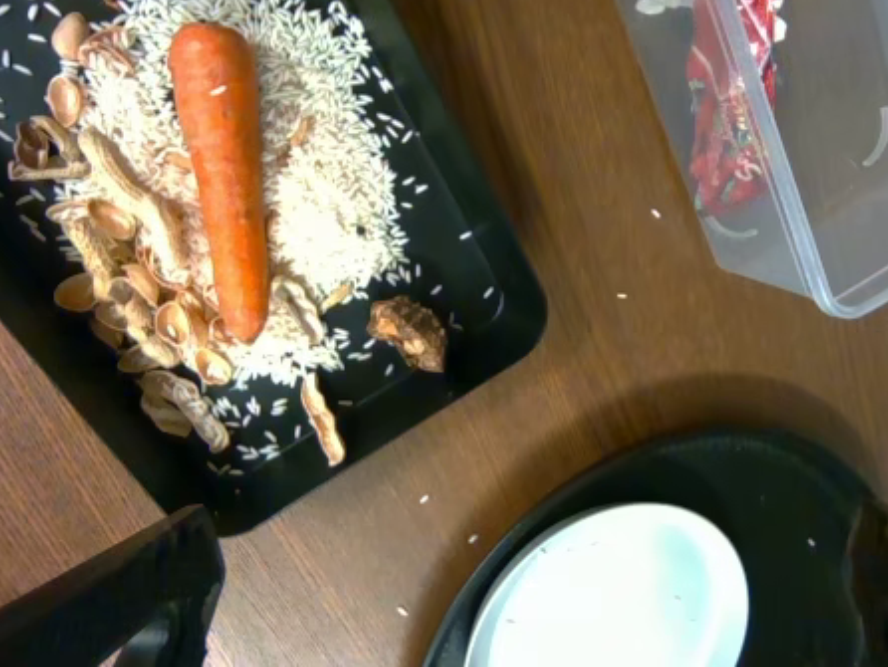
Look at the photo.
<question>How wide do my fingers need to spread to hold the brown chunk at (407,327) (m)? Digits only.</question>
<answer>0.024</answer>
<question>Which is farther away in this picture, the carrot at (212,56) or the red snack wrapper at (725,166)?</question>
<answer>red snack wrapper</answer>
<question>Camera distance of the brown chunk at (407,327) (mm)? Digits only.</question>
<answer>306</answer>
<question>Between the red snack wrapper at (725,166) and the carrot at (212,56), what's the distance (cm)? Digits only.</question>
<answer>22.8</answer>
